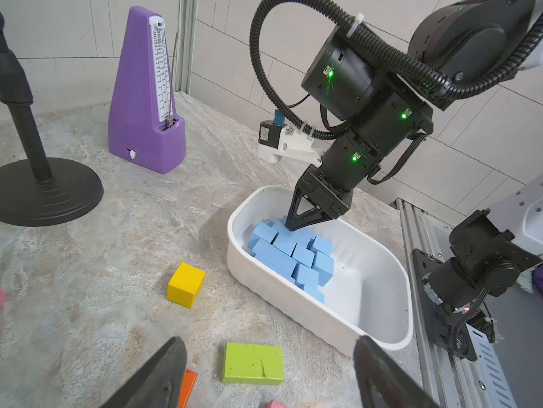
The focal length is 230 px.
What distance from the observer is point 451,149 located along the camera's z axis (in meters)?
0.535

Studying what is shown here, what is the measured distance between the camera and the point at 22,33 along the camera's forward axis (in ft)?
1.172

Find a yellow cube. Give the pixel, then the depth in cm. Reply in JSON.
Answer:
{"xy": [186, 284], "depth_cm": 23.4}

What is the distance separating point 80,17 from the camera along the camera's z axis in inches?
16.28

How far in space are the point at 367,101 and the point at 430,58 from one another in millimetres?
54

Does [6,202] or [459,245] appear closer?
[6,202]

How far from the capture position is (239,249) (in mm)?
252

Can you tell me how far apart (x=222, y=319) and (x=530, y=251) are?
0.372 m

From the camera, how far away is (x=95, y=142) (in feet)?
1.272

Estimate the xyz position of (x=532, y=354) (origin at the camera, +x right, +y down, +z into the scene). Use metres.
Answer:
(0.420, 0.225, 0.356)

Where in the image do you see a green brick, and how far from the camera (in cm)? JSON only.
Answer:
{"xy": [253, 364], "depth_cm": 21.4}

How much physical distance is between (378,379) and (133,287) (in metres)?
0.254

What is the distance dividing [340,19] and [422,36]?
0.316 ft

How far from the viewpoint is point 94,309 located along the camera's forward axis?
216 millimetres

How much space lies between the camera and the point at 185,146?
43.9 centimetres

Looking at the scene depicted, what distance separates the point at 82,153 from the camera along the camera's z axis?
359mm

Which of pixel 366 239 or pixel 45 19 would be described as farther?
pixel 45 19

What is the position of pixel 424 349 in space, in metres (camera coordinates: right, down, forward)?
(0.211, 0.188, 0.305)

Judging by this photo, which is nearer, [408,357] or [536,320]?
[408,357]
